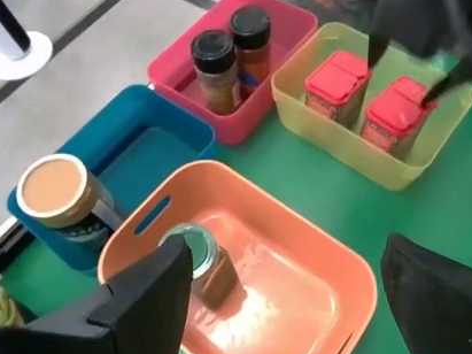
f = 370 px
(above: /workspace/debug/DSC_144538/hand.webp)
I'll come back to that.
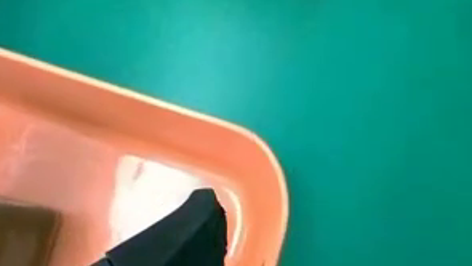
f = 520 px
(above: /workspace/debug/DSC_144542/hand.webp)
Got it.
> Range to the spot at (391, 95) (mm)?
307 millimeters
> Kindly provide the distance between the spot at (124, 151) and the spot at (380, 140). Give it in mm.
148 millimeters
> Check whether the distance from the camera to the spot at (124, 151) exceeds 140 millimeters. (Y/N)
Y
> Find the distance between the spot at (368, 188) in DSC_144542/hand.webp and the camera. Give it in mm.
298 millimeters
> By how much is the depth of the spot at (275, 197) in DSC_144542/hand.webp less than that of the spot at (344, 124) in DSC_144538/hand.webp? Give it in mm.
184 millimeters
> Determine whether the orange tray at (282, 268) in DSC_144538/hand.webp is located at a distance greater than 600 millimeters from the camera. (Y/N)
N
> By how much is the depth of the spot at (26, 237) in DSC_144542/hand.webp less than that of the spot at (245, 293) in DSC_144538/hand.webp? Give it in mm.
102 millimeters
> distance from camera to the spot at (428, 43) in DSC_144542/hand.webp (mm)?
312 millimeters
